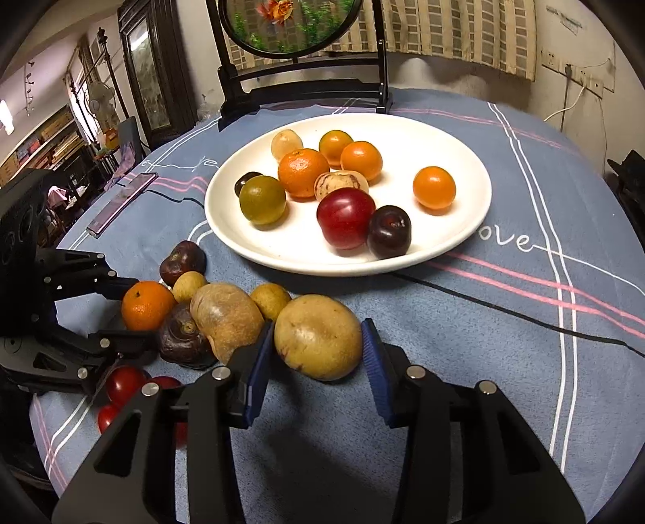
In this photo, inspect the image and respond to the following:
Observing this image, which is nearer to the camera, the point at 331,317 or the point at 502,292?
the point at 331,317

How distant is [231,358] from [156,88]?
5.860 feet

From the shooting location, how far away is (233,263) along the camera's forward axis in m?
0.18

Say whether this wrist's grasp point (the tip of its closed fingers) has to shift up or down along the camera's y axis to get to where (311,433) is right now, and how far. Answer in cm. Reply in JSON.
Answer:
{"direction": "down", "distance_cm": 4.7}

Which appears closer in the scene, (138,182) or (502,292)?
(502,292)

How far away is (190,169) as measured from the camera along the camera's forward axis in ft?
1.07

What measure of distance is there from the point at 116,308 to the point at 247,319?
169 mm

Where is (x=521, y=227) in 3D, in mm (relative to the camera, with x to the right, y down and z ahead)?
(170, -30, 155)

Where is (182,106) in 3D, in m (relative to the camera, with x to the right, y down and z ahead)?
(-0.842, -0.965, 1.128)

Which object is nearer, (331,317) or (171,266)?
(331,317)

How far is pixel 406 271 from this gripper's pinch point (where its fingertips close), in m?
0.07

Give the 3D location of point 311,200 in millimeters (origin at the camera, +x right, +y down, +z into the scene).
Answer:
(-7, -55, 211)

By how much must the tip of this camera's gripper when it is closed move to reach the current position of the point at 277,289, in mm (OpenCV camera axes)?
(-24, -22, 6)

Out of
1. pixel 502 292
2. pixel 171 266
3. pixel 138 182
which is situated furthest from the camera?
pixel 138 182

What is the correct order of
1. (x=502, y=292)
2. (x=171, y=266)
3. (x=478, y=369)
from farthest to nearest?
(x=171, y=266) > (x=502, y=292) > (x=478, y=369)

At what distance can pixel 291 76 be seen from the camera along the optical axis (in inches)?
37.58

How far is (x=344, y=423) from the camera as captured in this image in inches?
4.02

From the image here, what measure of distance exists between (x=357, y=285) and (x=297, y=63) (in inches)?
18.01

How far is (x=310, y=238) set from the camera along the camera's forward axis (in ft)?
0.60

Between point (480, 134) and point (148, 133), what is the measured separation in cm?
204.1

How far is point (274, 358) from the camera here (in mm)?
130

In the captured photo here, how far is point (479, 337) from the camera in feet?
0.37

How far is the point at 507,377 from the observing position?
0.10 m

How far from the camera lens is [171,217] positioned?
244mm

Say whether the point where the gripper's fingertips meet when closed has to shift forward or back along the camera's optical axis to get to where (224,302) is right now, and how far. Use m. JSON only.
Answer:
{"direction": "back", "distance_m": 0.021}

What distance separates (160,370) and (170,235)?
14.4 centimetres

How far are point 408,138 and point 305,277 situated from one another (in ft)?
0.67
